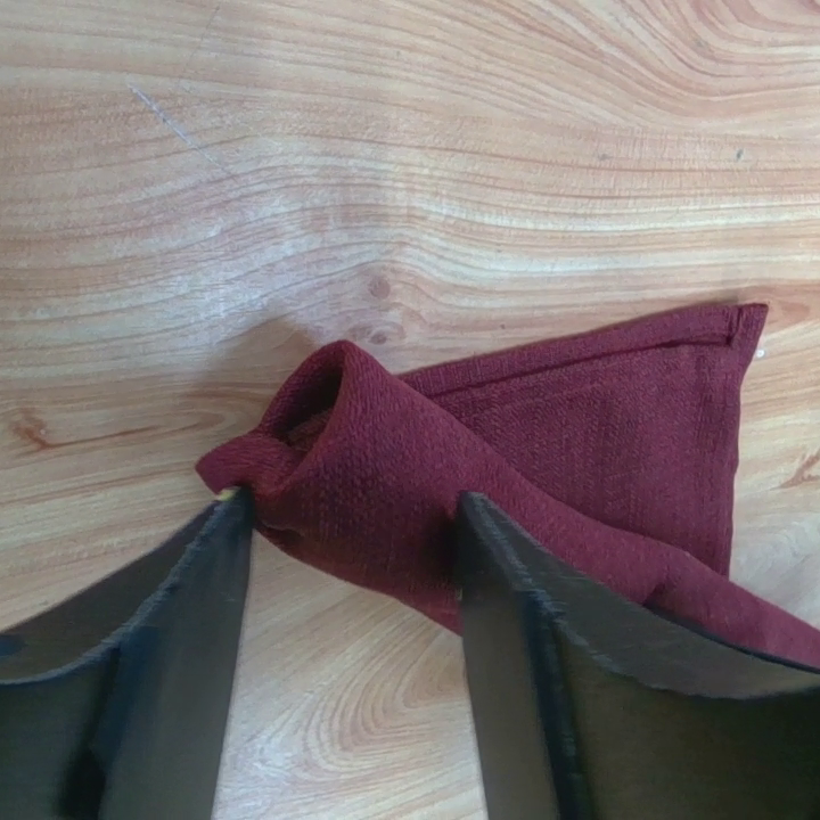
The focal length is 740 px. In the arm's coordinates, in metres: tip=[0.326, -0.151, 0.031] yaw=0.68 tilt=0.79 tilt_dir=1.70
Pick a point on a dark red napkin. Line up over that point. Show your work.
Dark red napkin: at (576, 425)
Going straight down, the gripper lands at: (352, 511)
Offset right in the picture ≈ 0.080 m
Offset up in the picture ≈ 0.005 m
Picture right, in the arm's axes = (cos(yaw), sin(yaw)) = (cos(0.68), sin(0.68)) = (0.778, 0.629)
Picture up, in the arm's axes = (-sin(yaw), cos(yaw)) = (-0.629, 0.778)
Move = offset right × picture right + offset up × picture up = 0.080 × (0.778, 0.629) + 0.005 × (-0.629, 0.778) = (0.059, 0.054) m
New position = tip + move = (0.326, -0.151) + (0.059, 0.054) = (0.385, -0.097) m
Distance to move = √(0.059² + 0.054²) = 0.080 m
Already lined up (within 0.02 m)? 0.080 ≥ 0.02, so no
